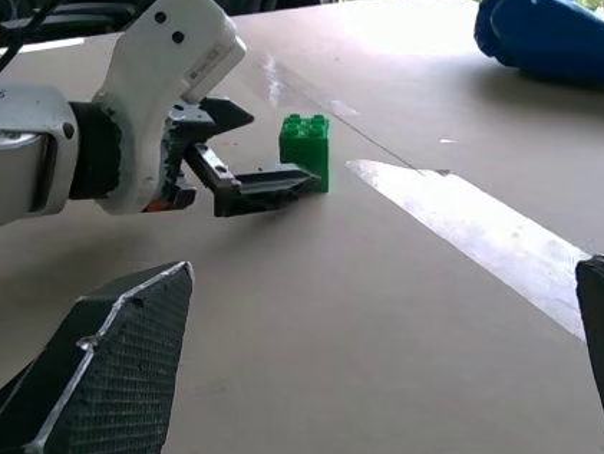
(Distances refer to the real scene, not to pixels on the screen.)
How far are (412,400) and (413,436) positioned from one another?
1.7 cm

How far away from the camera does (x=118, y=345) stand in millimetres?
74

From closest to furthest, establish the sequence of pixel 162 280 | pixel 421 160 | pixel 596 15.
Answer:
pixel 162 280 → pixel 421 160 → pixel 596 15

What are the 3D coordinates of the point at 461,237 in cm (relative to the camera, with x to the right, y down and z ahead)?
(9.0, 0.6, 32.2)

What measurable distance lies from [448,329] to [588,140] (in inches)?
9.46

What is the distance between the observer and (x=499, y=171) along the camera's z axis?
0.381 m

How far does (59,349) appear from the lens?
70mm

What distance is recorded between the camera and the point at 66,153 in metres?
0.262

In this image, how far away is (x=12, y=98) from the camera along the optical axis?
0.258 metres

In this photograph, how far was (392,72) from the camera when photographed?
21.27 inches

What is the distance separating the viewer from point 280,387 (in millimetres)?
239

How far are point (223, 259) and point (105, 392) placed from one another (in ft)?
0.790

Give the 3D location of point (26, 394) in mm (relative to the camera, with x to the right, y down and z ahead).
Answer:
(-30, 18, 64)

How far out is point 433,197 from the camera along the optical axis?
356 millimetres

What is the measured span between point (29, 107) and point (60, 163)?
1.09 inches

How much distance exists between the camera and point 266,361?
251 millimetres

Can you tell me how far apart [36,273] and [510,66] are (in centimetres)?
44.7

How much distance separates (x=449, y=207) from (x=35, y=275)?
235mm

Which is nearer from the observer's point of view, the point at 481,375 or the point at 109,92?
the point at 481,375

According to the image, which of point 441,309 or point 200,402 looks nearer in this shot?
point 200,402

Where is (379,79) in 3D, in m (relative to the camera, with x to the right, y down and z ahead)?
(0.072, -0.137, 0.526)

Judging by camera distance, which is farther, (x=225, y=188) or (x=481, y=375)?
(x=225, y=188)

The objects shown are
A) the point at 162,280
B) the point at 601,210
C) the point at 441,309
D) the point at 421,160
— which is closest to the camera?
the point at 162,280
